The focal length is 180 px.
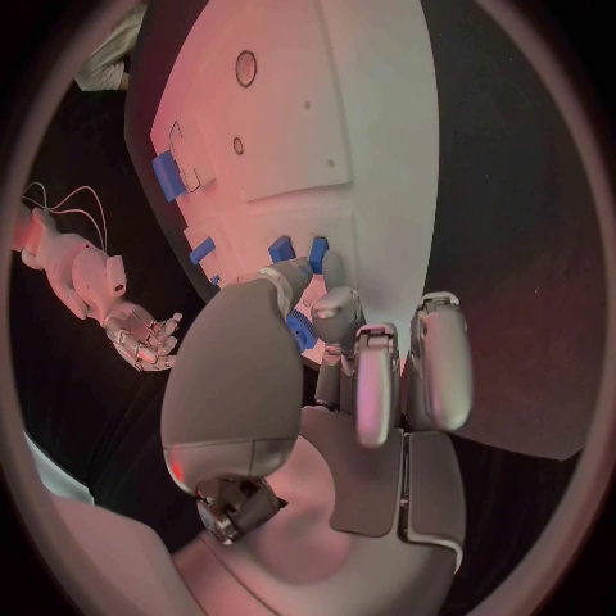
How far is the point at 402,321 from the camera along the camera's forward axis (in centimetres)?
14.1

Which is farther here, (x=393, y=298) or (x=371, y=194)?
(x=393, y=298)

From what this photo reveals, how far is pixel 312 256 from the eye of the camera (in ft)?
0.402

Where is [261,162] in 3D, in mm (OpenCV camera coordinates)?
(-38, -89, 113)

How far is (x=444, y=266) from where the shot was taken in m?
0.096

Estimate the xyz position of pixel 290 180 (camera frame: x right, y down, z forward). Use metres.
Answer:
(-0.014, -0.072, 0.110)

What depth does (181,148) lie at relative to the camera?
13.4 cm

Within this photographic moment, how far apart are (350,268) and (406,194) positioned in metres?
0.060

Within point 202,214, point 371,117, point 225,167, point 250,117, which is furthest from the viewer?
point 202,214

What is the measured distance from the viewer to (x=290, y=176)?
0.108 meters

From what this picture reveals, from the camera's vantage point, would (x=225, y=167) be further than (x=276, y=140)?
Yes

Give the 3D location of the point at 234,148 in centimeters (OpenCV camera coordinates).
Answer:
(-6.5, -10.9, 11.6)

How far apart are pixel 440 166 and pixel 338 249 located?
0.081 meters

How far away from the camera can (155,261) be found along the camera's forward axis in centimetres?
53.2

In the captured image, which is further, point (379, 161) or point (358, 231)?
point (358, 231)

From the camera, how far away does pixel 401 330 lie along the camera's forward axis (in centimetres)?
14.8

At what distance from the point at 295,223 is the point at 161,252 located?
2.353 ft

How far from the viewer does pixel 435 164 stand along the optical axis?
67 millimetres

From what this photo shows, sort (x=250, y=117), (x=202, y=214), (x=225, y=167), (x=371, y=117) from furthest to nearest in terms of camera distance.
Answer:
(x=202, y=214) > (x=225, y=167) > (x=250, y=117) > (x=371, y=117)

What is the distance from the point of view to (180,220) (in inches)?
11.81

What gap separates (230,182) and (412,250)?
0.176 metres

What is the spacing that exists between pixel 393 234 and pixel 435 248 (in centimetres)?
2.9

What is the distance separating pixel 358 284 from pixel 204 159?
0.190m
